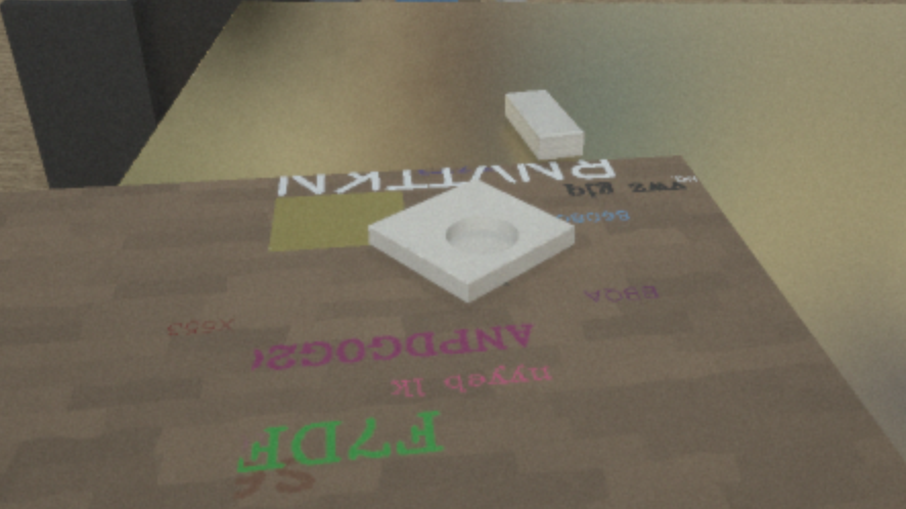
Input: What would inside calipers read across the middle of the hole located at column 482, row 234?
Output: About 3.0cm
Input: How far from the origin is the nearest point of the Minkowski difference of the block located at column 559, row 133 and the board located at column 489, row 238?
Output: About 4.7cm
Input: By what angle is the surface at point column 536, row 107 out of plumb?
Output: About 89°
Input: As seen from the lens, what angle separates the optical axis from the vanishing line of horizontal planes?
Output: About 32°
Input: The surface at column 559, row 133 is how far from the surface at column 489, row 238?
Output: About 8.9cm
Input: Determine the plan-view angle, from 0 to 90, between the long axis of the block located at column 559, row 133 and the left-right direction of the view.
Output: About 76°
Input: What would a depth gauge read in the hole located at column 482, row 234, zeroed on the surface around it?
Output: About 0.7cm
